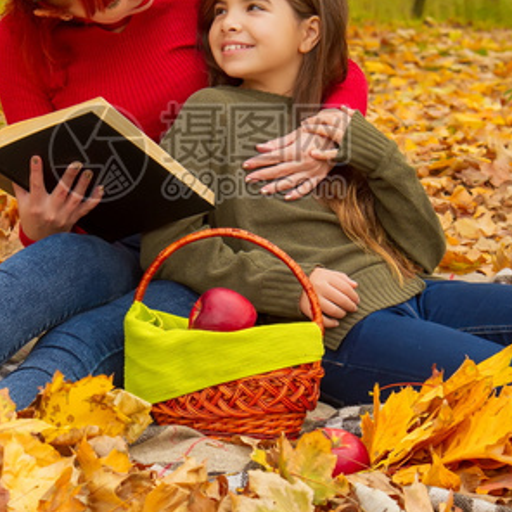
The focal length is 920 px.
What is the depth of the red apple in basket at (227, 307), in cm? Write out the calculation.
Edges: (189, 314), (257, 317)
True size: about 15.2 cm
Size in the image = sqrt((257 - 189)^2 + (317 - 314)^2) = 68 px
Distance from the camera = focal length * true size / size in the image = 920 * 15.2 / 68 = 205.6 cm
